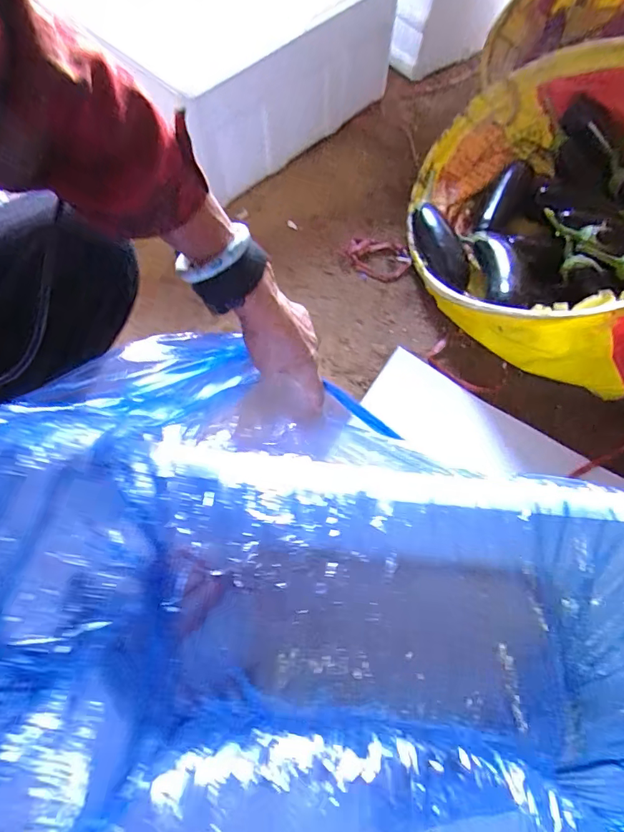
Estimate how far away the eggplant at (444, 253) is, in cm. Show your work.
Edges: (415, 208), (466, 290)
Physical size: about 17.2 cm
Size in the image = sqrt((466 - 415)^2 + (290 - 208)^2) = 97 px
Focal length: about 460 px
Depth = focal length * physical size / size in the image = 460 * 17.2 / 97 = 81.6 cm
